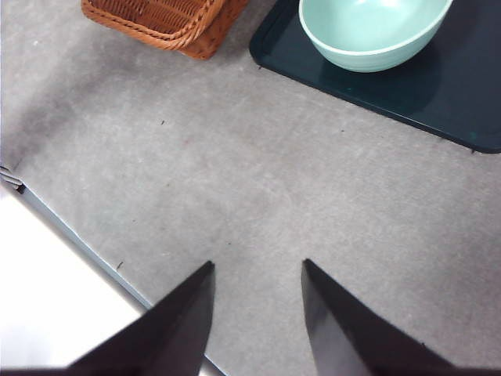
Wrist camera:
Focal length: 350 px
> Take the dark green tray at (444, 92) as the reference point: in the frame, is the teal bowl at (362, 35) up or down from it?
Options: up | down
up
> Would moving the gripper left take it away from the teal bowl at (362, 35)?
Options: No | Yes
Yes
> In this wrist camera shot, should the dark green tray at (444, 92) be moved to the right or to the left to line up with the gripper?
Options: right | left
left
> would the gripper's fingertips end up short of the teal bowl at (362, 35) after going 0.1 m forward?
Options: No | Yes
Yes
